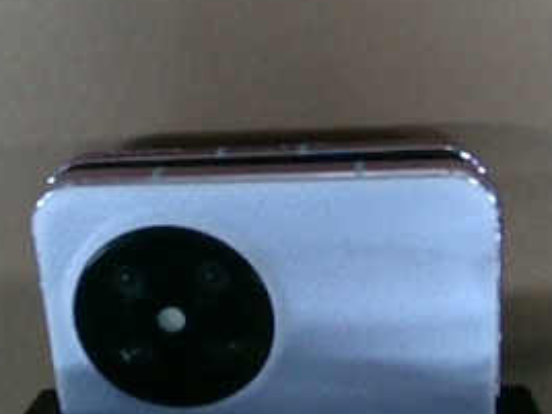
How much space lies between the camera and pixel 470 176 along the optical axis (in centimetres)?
11.9

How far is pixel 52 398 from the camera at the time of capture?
154 millimetres

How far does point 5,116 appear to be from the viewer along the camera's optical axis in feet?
0.463

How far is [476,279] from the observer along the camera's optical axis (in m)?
0.124

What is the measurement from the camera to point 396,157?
0.126m

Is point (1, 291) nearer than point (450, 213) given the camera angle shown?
No

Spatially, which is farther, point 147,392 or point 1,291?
point 1,291

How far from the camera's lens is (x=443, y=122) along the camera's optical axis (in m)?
0.131

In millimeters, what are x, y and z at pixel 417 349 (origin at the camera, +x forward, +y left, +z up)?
(129, -23, -23)

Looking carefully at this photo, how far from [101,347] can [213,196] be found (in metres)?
0.032

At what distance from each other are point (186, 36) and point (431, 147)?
4.4 cm

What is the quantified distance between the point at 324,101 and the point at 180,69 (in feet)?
0.081

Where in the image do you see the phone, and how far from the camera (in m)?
(274,388), 0.134 m

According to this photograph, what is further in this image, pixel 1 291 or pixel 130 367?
pixel 1 291

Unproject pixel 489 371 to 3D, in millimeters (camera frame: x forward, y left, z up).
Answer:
(130, -35, -26)

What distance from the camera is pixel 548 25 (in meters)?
0.121

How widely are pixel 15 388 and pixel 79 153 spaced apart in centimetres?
5.5

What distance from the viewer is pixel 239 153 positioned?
0.132 meters
